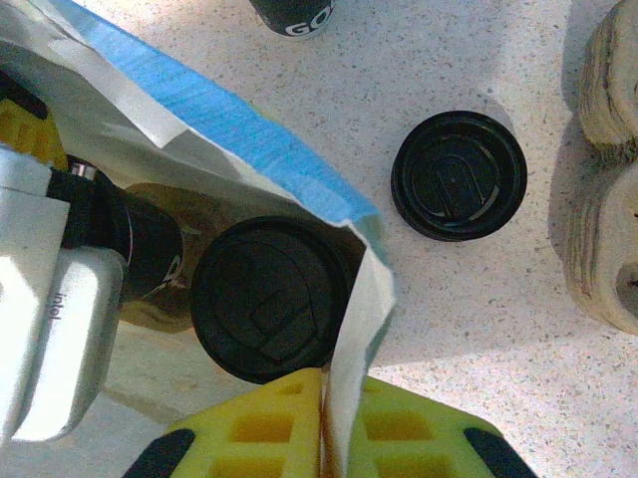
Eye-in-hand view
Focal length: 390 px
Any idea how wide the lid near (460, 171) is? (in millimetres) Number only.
89
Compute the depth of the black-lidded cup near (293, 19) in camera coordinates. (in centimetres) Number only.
28.9
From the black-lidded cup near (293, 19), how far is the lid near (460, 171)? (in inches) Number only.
6.6
